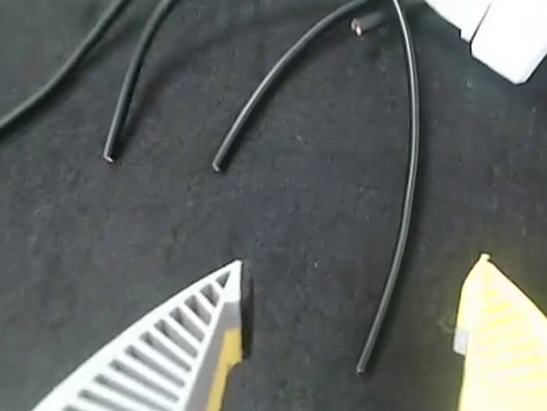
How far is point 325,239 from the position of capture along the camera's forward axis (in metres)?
0.184

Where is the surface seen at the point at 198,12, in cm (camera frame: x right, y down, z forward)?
(-2.6, -6.7, 21.2)

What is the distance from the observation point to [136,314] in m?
0.182

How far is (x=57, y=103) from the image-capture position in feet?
0.675

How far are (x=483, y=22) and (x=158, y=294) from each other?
0.417ft

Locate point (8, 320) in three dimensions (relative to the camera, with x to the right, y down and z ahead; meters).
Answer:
(-0.078, 0.034, 0.184)

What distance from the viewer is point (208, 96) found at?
20.2 centimetres

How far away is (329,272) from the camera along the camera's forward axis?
0.594 feet

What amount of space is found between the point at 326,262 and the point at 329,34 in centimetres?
7.9

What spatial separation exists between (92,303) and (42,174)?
46 mm

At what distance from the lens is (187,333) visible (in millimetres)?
106

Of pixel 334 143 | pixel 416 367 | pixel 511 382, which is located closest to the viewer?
pixel 511 382

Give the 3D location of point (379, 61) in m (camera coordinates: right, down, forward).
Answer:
(0.035, -0.048, 0.201)

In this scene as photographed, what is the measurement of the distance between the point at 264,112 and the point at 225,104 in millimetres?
13

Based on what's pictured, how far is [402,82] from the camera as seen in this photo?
199mm

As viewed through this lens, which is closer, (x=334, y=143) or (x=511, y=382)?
(x=511, y=382)

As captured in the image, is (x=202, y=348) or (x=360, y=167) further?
(x=360, y=167)

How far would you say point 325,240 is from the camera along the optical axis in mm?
184

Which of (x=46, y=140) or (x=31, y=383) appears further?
(x=46, y=140)

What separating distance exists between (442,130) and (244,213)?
0.222 ft

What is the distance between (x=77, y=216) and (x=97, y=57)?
0.057m

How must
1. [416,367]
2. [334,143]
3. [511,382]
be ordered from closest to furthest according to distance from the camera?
[511,382], [416,367], [334,143]

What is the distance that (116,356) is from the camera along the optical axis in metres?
0.100
